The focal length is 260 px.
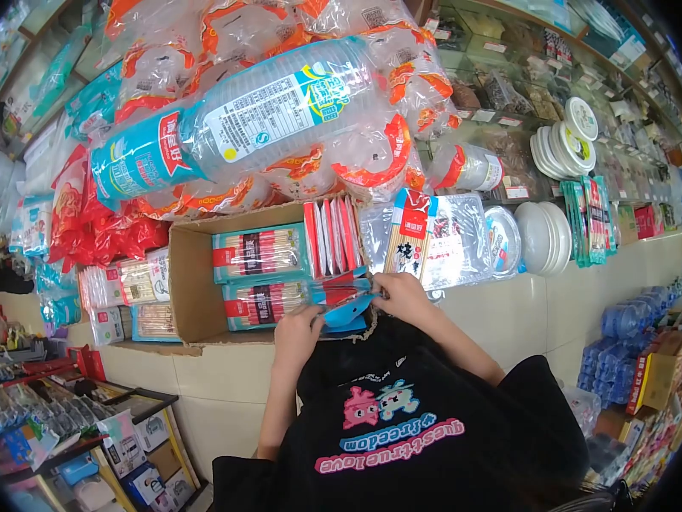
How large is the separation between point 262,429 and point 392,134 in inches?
19.22

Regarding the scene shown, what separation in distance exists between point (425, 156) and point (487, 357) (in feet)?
1.799

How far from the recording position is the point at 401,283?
1.258 feet

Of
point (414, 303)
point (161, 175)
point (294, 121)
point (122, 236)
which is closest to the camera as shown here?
point (294, 121)

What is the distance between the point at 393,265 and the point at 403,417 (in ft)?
0.981

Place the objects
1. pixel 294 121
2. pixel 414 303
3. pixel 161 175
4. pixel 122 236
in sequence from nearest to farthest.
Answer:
1. pixel 294 121
2. pixel 161 175
3. pixel 414 303
4. pixel 122 236

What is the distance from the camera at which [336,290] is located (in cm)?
43.0

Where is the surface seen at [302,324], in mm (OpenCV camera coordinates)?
(-57, 103, 384)

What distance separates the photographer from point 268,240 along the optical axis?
611 mm

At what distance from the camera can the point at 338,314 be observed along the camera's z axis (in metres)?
0.396

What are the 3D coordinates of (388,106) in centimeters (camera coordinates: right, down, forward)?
(8.7, -26.4, 40.5)

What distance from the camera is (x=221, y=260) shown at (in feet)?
1.983

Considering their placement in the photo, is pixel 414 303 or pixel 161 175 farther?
pixel 414 303

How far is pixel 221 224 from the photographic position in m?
0.611

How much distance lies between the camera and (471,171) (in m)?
0.549

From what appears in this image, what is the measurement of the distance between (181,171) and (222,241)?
36.4 cm

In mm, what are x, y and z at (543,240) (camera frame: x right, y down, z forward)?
(549, -38, 549)

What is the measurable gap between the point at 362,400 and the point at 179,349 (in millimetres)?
461

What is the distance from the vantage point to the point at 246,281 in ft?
2.157

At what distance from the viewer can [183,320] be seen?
0.466 meters

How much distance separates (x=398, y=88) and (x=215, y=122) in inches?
12.23

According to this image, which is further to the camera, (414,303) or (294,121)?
(414,303)
